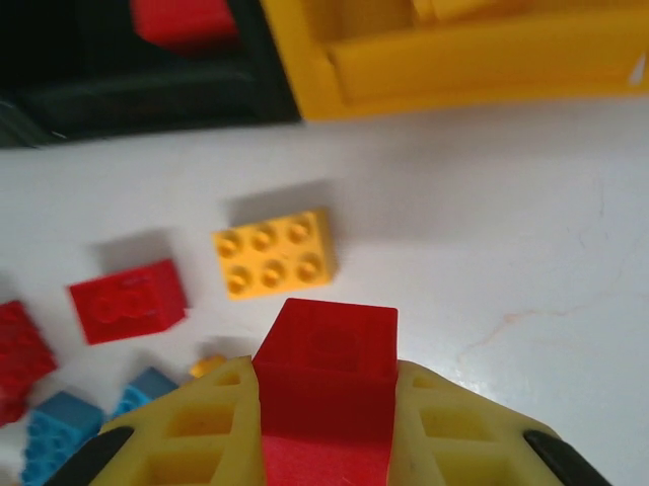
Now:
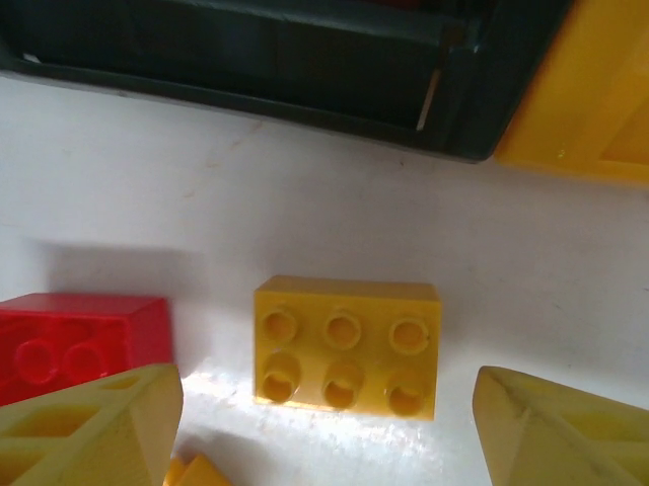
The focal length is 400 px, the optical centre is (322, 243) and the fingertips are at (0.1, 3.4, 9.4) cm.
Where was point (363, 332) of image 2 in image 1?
[274, 240]
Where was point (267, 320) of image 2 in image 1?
[221, 247]
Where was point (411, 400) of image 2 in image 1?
[311, 273]
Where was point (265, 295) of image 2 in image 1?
[217, 234]
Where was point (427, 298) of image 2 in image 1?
[305, 212]
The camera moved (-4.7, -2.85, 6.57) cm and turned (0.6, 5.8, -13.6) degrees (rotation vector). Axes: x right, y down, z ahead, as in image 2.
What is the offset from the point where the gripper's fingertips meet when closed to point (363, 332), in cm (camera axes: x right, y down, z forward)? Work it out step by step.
Match in image 1: (274, 240)
Lens distortion: small
With the camera's turn undone = (274, 240) rotated by (-0.6, -5.8, 13.6) degrees = (234, 228)
Disparity in x = 234 - 363 = -129 px
Pixels from centre = 234 - 322 = -88 px
Depth = (focal length × move right - pixels from centre × move ahead) / disparity = (400 × (-4.7) - (-88) × 6.57) / (-129) = (-1880 - (-578.16)) / (-129) = -1301.84 / (-129) = 10.1 cm
Right of the camera = (x - centre x) × depth / focal length = (363 - 322) × 10.1 / 400 = 1.0 cm
Down from the camera = (y - centre y) × depth / focal length = (332 - 243) × 10.1 / 400 = 2.2 cm
Offset = (right, down, depth) - fingertips = (1.0, 2.2, 10.1) - (0.1, 3.4, 9.4) = (0.9, -1.2, 0.7) cm
Between the fingers? maybe
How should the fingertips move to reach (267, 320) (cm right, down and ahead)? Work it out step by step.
Match in image 1: (221, 247)
Lens distortion: small
With the camera's turn undone = (221, 247) rotated by (-0.6, -5.8, 13.6) degrees = (179, 222)
Disparity in y = 222 - 320 = -98 px
Pixels from centre = 222 - 243 = -21 px
Depth = (focal length × move down - pixels from centre × move ahead) / disparity = (400 × (-2.85) - (-21) × 6.57) / (-98) = (-1140 - (-137.97)) / (-98) = -1002.03 / (-98) = 10.2 cm
Right of the camera = (x - centre x) × depth / focal length = (267 - 322) × 10.2 / 400 = -1.4 cm
Down from the camera = (y - centre y) × depth / focal length = (320 - 243) × 10.2 / 400 = 2.0 cm
Offset = (right, down, depth) - fingertips = (-1.4, 2.0, 10.2) - (0.1, 3.4, 9.4) = (-1.5, -1.4, 0.8) cm
Between the fingers? maybe
